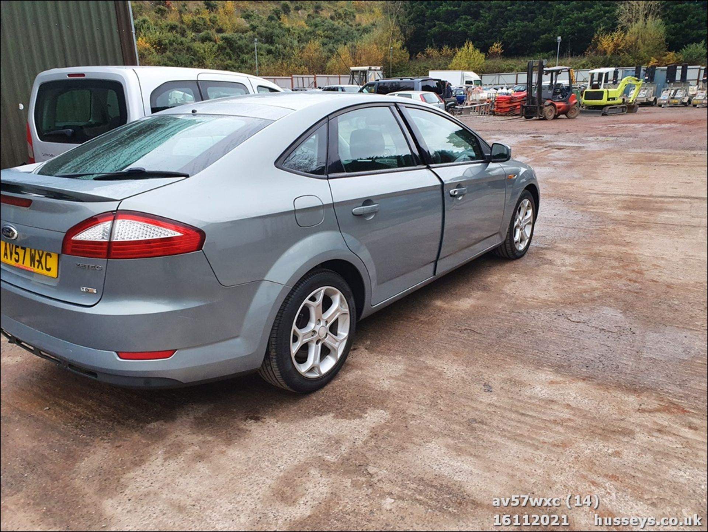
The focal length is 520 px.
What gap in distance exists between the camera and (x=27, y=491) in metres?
1.80

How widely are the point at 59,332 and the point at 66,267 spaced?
28cm

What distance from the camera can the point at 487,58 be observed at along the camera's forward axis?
2333 centimetres

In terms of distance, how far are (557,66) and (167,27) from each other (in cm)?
2956

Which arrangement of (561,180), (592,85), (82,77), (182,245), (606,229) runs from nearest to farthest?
(182,245), (82,77), (606,229), (561,180), (592,85)

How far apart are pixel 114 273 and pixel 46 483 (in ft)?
2.74

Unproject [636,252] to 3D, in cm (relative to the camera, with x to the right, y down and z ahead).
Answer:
(268, -13, 493)

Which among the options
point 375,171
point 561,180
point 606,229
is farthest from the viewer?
point 561,180

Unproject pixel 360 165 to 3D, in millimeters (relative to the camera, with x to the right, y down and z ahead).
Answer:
(37, -581, 3006)

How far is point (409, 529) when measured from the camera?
1817 mm

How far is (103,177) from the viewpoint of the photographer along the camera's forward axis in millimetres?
2305

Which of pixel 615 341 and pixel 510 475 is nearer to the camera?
pixel 510 475

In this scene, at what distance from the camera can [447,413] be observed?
252 centimetres

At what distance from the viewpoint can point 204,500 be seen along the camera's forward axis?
6.34 feet

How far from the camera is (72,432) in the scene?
2.29 meters

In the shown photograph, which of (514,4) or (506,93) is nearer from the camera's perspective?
(514,4)

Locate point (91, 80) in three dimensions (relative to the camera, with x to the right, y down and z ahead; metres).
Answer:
(-2.34, -1.65, 4.62)

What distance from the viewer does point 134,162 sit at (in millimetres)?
2467

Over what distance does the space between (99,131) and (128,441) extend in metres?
3.41

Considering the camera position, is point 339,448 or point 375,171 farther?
point 375,171

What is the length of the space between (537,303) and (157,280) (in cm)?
284

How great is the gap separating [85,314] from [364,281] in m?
1.44

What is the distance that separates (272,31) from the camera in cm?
5662
